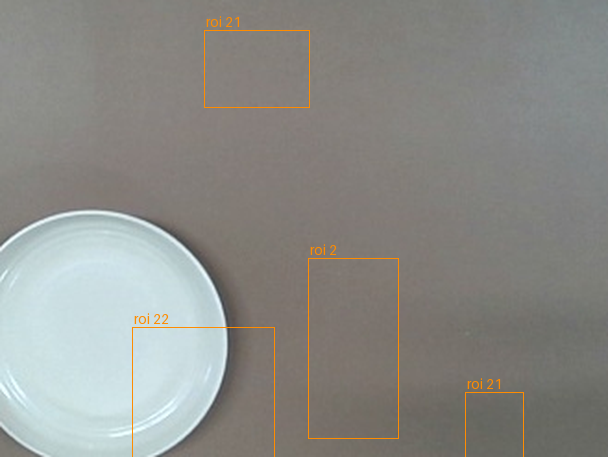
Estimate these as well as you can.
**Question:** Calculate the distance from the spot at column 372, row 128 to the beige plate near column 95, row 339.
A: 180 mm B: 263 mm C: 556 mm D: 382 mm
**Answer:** B: 263 mm

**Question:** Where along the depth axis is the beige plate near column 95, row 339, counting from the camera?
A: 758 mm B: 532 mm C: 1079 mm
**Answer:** B: 532 mm

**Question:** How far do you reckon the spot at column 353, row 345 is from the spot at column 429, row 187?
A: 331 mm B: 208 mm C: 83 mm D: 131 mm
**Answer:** D: 131 mm

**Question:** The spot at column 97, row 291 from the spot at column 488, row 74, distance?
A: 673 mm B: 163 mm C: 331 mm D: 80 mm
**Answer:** C: 331 mm

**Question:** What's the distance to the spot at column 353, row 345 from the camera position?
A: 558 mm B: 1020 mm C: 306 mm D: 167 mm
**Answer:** A: 558 mm

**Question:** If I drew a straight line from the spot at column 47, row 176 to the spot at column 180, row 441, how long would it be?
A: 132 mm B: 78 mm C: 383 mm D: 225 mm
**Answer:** D: 225 mm

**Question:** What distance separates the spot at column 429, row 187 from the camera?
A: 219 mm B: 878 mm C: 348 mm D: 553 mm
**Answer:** D: 553 mm

